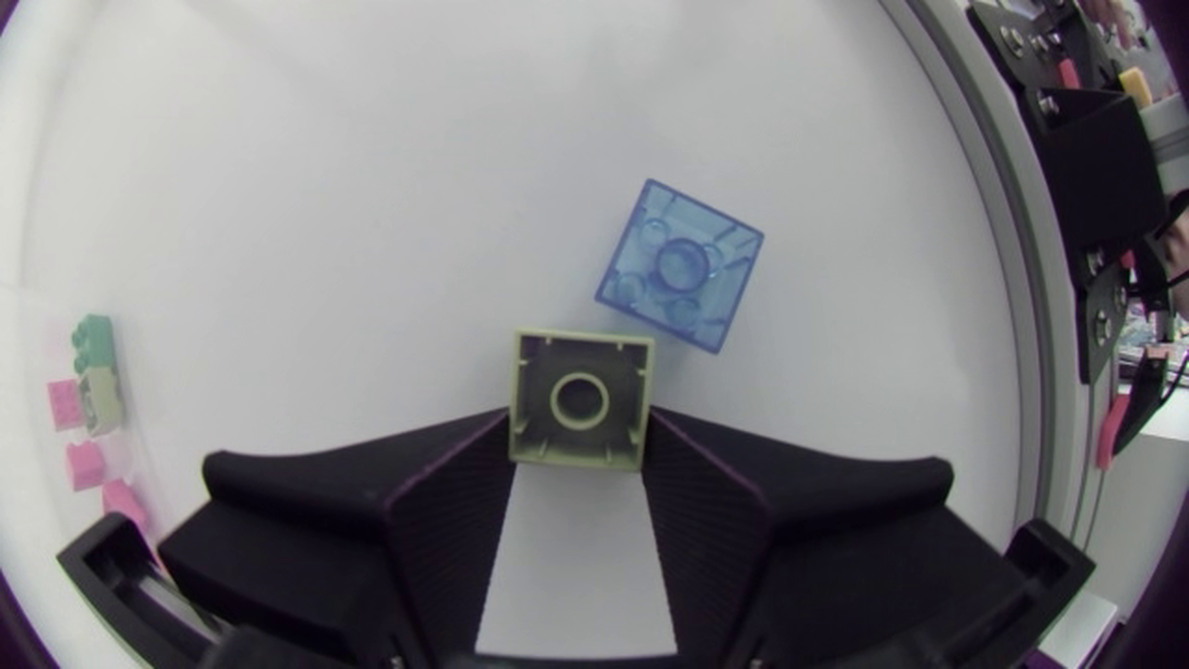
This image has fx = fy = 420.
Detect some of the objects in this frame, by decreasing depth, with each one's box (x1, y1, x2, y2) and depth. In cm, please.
1. translucent blue toy block: [596, 180, 764, 353], 9.5 cm
2. teal green toy block: [509, 329, 654, 470], 9.2 cm

